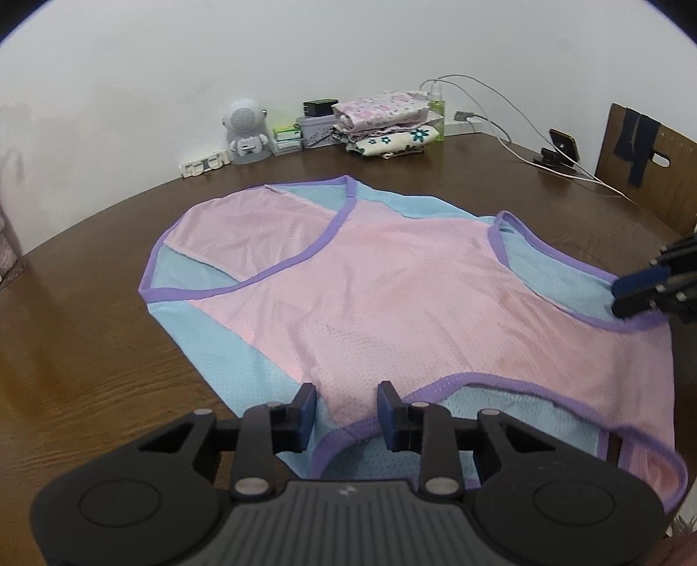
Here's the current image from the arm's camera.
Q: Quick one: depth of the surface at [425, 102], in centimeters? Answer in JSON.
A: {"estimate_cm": 47}
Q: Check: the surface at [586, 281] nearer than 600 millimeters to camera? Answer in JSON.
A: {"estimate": true}
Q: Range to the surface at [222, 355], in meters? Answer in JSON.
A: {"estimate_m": 0.20}
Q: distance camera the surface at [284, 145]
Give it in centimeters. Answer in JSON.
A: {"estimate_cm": 57}
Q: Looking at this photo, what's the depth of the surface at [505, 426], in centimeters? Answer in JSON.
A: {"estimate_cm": 9}
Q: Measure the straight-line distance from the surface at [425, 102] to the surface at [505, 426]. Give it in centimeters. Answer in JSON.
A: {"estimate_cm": 57}
